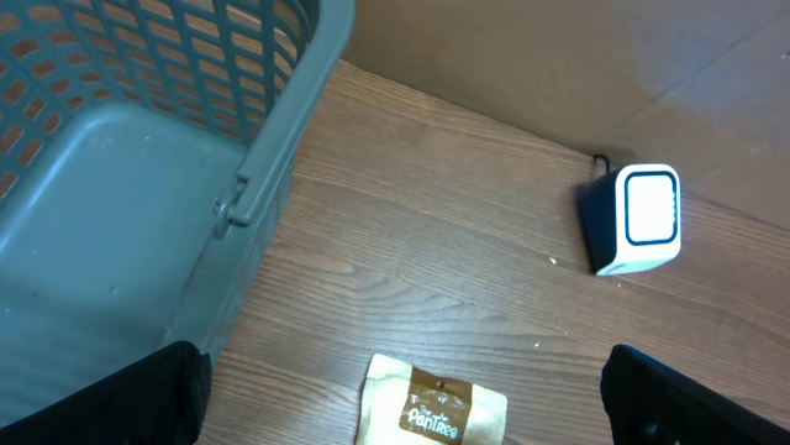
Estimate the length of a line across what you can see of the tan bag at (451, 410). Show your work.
True span ≈ 15.6 cm
Edges: (362, 398), (505, 418)
Apparent span = √((505 - 362)² + (418 - 398)²) = 144 px
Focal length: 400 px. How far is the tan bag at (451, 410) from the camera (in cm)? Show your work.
Depth = focal length · true span / apparent span = 400 · 15.6 / 144 = 43.3 cm
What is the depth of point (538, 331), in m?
0.473
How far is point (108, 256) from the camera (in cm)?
39.4
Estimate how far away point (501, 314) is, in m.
0.469
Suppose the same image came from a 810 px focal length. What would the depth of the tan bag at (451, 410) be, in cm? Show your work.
Depth = focal length · true span / apparent span = 810 · 15.6 / 144 = 87.8 cm
